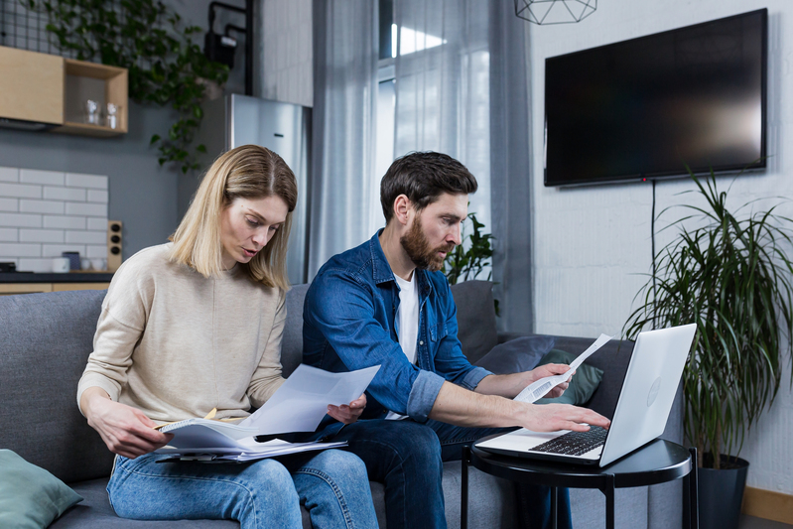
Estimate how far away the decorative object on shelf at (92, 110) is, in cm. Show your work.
Endpoints: (92, 100), (92, 124)
Real size ≈ 14.4 cm
Size in the image = 124 - 100 = 24 px
Focal length ≈ 700 px
Depth = focal length · real size / size in the image = 700 · 14.4 / 24 = 420.0 cm
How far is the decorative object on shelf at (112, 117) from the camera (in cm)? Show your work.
Endpoints: (112, 103), (112, 128)
Real size ≈ 15.6 cm
Size in the image = 128 - 103 = 25 px
Depth = focal length · real size / size in the image = 700 · 15.6 / 25 = 436.8 cm
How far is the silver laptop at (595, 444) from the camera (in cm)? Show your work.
Endpoints: (499, 453), (694, 323)
Real size ≈ 42.2 cm
Size in the image = √((694 - 499)² + (453 - 323)²) = 234 px
Depth = focal length · real size / size in the image = 700 · 42.2 / 234 = 126.2 cm
